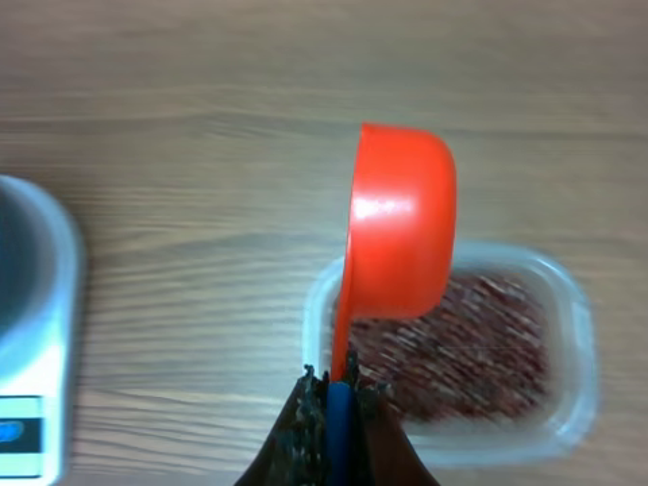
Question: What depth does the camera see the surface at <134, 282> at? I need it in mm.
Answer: 345 millimetres

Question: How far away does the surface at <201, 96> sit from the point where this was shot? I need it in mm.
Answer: 369 millimetres

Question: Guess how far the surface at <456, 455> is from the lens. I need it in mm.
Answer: 235 millimetres

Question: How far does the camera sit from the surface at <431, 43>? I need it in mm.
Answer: 356 millimetres

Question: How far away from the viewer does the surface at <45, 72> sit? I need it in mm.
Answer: 389 millimetres

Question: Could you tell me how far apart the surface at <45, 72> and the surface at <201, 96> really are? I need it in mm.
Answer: 143 millimetres

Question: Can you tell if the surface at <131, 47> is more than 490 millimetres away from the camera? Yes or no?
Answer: No

